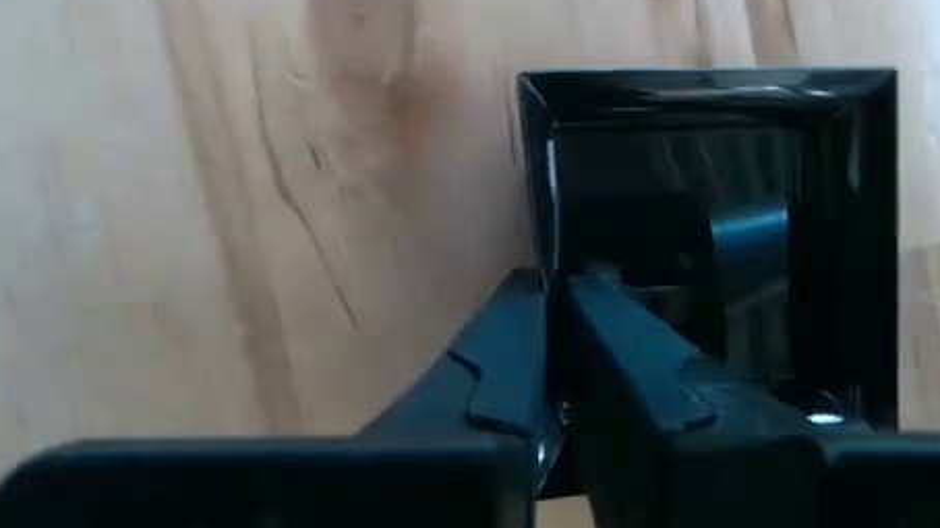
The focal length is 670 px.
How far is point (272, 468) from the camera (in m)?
0.034
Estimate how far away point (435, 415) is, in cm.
6.0
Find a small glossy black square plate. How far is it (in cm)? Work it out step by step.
Pixel: (713, 179)
Endpoints: (539, 248), (895, 248)
Span in the image = 895 − 539 = 356 px
Actual span ≈ 5.8 cm
Distance = focal length × actual span / span in the image = 670 × 5.8 / 356 = 10.9 cm
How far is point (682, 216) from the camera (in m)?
0.108
